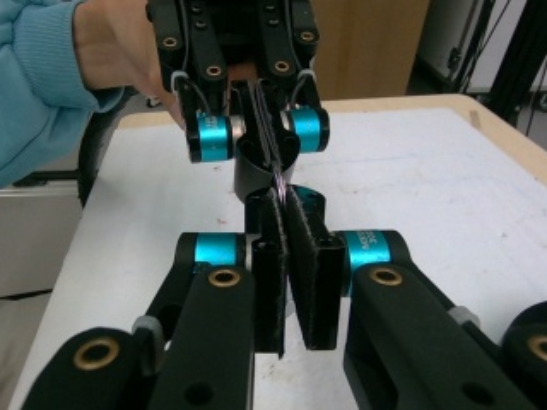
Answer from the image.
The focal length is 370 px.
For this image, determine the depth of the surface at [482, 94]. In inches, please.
75.8
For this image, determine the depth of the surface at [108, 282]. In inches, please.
12.1
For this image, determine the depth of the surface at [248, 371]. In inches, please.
1.9
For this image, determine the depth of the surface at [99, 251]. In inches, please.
13.2
